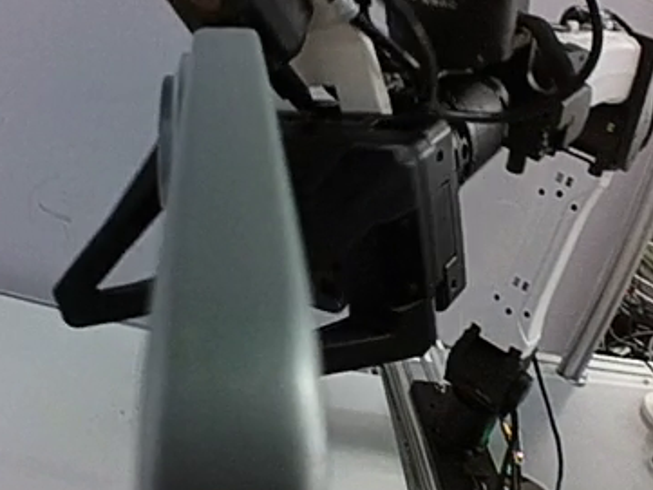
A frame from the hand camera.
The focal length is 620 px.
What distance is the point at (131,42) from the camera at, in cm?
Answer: The camera is 62.0 cm from the point at (131,42).
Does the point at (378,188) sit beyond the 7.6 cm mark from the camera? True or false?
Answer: True
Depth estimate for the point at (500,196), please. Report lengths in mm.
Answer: The camera is 751 mm from the point at (500,196).
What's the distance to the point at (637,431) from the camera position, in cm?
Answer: That's 78.8 cm.
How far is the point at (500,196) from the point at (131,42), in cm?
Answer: 47.5 cm
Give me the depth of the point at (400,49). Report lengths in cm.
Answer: It's 23.5 cm away.
